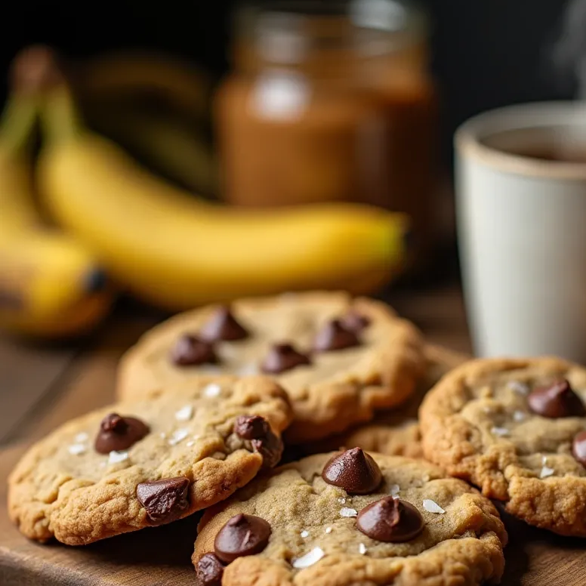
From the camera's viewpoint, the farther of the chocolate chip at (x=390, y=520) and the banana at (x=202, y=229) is the banana.
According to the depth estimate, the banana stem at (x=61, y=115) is 31.4 inches from the camera.
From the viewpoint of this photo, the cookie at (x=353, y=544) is 18.5 inches away.
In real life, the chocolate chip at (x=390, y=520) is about 0.7 inches long.
